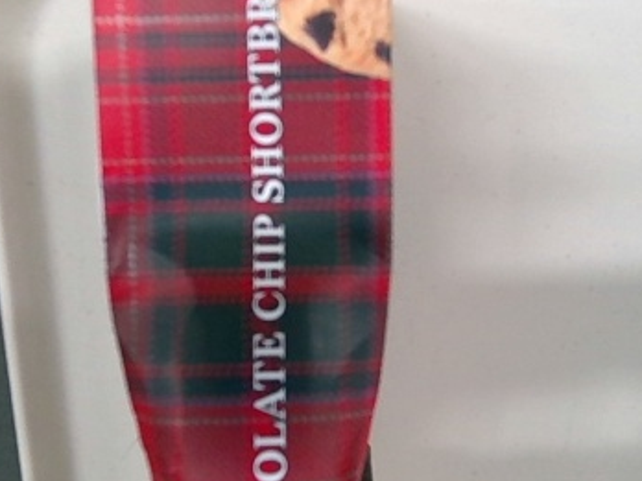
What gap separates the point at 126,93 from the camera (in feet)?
0.273

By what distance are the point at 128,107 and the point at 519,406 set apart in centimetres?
14.7

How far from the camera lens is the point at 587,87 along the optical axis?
0.182 m

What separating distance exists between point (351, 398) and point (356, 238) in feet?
0.066

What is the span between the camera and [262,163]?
84 millimetres

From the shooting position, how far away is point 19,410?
18.2 cm

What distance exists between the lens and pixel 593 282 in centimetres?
18.9

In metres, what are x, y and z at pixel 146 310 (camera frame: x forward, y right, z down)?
(0.086, -0.021, 0.008)

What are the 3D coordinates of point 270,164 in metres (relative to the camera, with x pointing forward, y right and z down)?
(0.084, -0.006, -0.009)

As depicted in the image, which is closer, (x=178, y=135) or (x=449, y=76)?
(x=178, y=135)

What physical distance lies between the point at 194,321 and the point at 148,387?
1.0cm

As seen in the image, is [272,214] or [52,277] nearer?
[272,214]

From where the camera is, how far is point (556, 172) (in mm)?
185

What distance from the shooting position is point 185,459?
3.51 inches

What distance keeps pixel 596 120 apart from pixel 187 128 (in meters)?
0.133

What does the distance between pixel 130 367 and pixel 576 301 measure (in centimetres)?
13.6

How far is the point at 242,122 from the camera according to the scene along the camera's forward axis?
0.272 ft

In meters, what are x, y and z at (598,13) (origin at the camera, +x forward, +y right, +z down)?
(0.180, 0.070, -0.058)

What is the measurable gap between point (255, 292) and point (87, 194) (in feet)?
0.365

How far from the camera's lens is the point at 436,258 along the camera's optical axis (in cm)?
18.7

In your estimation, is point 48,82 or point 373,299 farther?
point 48,82
